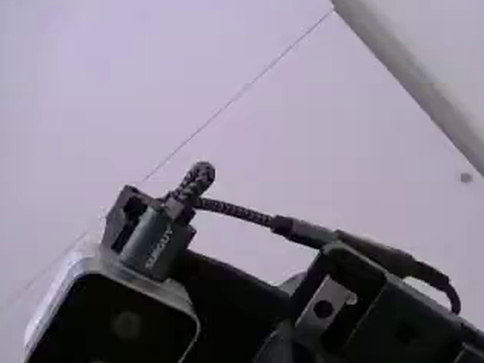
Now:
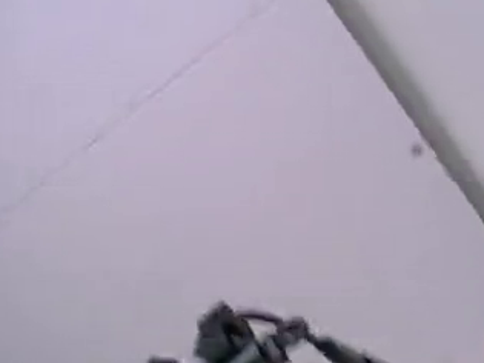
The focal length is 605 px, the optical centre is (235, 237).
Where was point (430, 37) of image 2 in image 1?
[468, 56]
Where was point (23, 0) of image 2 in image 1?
[54, 60]
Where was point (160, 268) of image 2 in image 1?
hidden
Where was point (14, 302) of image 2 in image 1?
out of view
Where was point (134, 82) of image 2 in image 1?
[166, 131]
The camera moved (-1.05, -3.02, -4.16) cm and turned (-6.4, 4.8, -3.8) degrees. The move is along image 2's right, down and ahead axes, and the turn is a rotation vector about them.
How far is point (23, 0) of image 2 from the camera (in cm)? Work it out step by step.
Match in image 1: (54, 60)
Lens distortion: small
Without the rotation = (54, 60) rotated by (6.4, -4.8, 3.8) degrees = (4, -37)
Disparity in y = -37 - 0 = -37 px
Pixels from centre = -37 - 237 = -274 px
Depth = (focal length * move down - pixels from centre * move ahead) / disparity = (605 * (-3.02) - (-274) * (-4.16)) / (-37) = (-1827.1 - 1139.84) / (-37) = -2966.94 / (-37) = 80.2 cm
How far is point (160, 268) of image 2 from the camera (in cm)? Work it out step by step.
Match in image 1: hidden, so can't triangulate
Estimated depth ~ 88.0 cm
